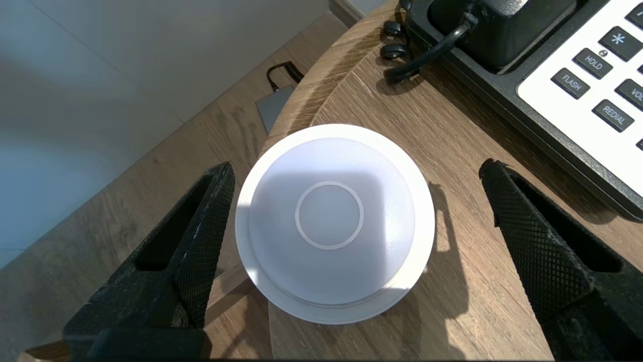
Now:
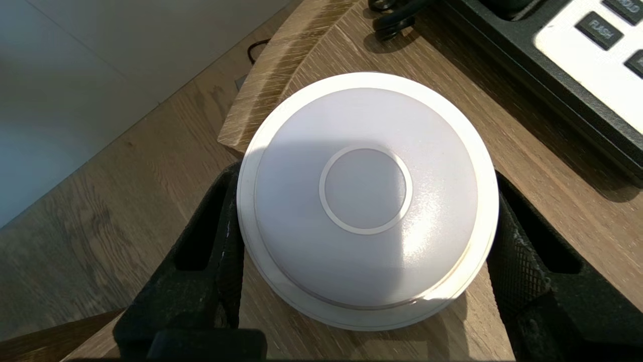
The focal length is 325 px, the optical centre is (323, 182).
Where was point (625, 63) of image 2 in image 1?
[592, 110]
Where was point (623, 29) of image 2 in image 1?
[590, 83]
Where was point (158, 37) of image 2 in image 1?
[185, 63]
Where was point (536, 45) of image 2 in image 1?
[519, 94]
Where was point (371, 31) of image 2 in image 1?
[383, 77]
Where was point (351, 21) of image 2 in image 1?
[365, 67]
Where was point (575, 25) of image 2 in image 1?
[551, 78]
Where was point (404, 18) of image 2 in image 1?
[410, 71]
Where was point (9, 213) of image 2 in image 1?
[46, 226]
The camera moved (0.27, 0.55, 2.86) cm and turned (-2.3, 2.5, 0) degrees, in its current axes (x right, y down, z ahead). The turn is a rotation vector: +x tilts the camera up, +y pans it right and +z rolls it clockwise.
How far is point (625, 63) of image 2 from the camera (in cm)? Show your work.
Same point in image 1: (592, 110)
Lens distortion: small
Without the rotation = (592, 110) rotated by (2.3, -2.5, 0) degrees = (571, 99)
Shift in x = 571 − 625 = -54 px
Pixels from centre = 571 − 323 = 248 px
Depth = (focal length × move right − pixels from centre × move ahead) ÷ shift = (325 × 0.27 − 248 × 2.86) ÷ (-54) = (87.75 − 709.28) ÷ (-54) = -621.53 ÷ (-54) = 11.5 cm
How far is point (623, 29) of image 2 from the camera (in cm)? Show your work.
Same point in image 1: (590, 83)
Lens distortion: small
Without the rotation = (590, 83) rotated by (2.3, -2.5, 0) degrees = (570, 72)
Shift in x = 570 − 623 = -53 px
Pixels from centre = 570 − 323 = 247 px
Depth = (focal length × move right − pixels from centre × move ahead) ÷ shift = (325 × 0.27 − 247 × 2.86) ÷ (-53) = (87.75 − 706.42) ÷ (-53) = -618.67 ÷ (-53) = 11.7 cm
